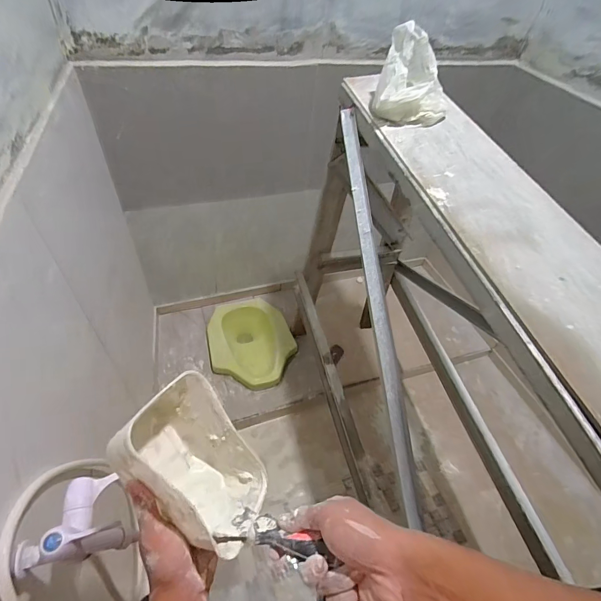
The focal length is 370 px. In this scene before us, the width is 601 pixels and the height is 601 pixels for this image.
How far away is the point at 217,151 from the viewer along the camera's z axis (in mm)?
1365

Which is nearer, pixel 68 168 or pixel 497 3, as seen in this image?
pixel 68 168

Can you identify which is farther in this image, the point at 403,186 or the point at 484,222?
the point at 403,186

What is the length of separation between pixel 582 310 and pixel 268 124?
1.188 metres

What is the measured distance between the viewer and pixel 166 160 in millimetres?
1305

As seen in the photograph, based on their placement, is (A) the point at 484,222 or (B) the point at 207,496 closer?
(B) the point at 207,496

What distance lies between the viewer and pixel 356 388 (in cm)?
158.8

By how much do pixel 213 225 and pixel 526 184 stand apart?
3.956ft

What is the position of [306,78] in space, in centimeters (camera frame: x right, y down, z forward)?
(1.9, -74.5, 123.0)

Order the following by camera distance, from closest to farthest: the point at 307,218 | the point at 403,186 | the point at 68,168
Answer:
the point at 403,186 → the point at 68,168 → the point at 307,218

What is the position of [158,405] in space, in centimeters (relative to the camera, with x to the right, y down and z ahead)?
(-16.7, 12.4, 43.1)

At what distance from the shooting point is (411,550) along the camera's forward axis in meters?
0.308

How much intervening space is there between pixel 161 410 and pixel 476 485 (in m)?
1.404

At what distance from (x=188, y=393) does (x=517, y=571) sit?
34.2 cm

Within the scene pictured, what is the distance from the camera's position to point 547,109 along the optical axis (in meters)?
1.420

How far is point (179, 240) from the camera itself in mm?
1533

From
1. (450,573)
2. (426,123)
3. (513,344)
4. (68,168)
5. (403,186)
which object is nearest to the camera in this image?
(450,573)

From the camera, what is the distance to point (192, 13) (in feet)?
3.317

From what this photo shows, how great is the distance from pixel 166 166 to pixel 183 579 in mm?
1276

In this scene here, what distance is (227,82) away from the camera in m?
1.195

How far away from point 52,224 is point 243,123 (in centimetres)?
82.4

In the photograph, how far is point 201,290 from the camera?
1.748 m

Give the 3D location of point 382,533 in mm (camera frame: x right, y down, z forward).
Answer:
(72, 202, 318)
